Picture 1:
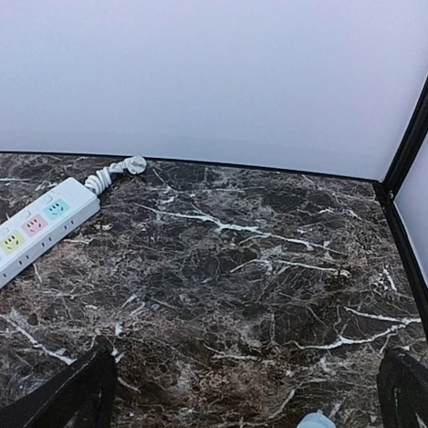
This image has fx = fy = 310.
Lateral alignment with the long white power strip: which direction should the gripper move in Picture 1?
left
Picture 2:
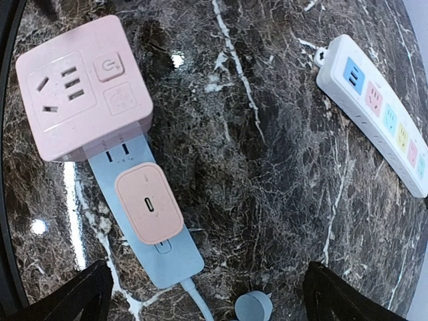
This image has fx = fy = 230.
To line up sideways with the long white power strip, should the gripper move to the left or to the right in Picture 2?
right
